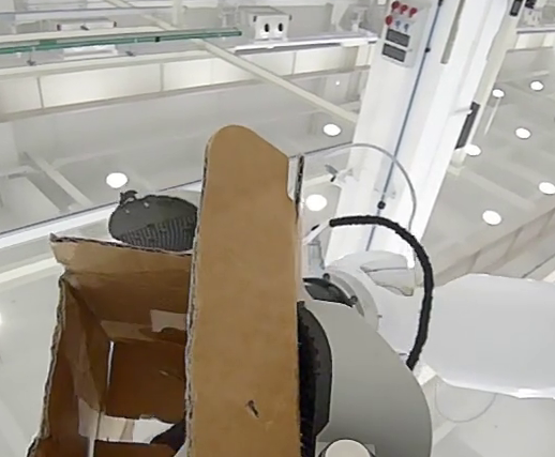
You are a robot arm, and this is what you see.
[request] depth of pixel <8, 408>
Tell me briefly.
[reply] The camera sees pixel <8, 408> at a depth of 130.5 in.
[request] Give the depth of pixel <550, 110> relative to the camera. Tell me briefly.
[reply] The camera sees pixel <550, 110> at a depth of 227.4 in.
[request] How much distance separates the camera from pixel <406, 323>? Tell me briefly.
[reply] Along the camera's viewing axis, pixel <406, 323> is 13.6 in out.
